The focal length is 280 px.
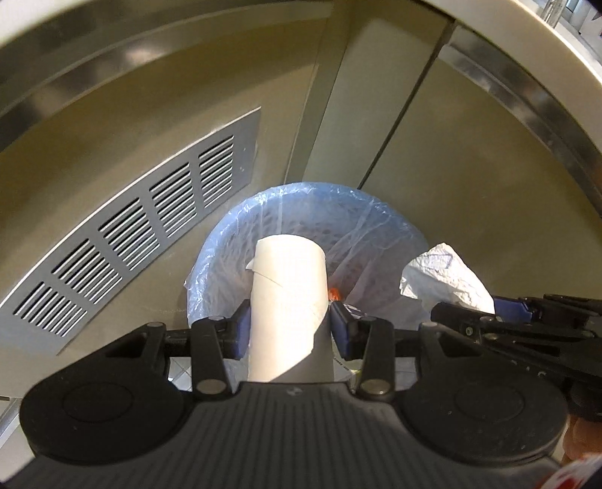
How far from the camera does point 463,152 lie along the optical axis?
0.647 ft

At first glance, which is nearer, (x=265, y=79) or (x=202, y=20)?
(x=202, y=20)

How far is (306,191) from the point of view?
0.284 metres

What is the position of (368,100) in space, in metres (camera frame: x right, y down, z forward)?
(0.069, -0.125, 0.229)

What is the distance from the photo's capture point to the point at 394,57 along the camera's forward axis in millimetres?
184

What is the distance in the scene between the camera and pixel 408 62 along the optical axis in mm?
180

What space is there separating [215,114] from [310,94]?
0.347ft

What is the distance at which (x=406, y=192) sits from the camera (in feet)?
0.879

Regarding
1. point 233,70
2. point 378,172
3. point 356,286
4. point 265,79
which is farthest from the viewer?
point 356,286

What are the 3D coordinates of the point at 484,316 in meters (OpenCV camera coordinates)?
(0.110, 0.045, 0.129)

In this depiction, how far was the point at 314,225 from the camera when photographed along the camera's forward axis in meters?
0.320

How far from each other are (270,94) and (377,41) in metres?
0.107

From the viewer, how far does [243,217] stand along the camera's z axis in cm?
25.8

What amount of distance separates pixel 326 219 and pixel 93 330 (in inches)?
10.14

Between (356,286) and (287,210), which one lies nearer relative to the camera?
(287,210)

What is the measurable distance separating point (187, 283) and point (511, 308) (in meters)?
0.263

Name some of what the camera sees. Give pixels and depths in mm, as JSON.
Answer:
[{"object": "grey vent grille", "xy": [132, 248], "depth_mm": 160}, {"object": "white cardboard tube", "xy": [288, 301], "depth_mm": 134}, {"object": "blue trash bin", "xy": [226, 241], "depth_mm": 248}]

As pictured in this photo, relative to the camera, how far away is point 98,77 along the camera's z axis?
71mm
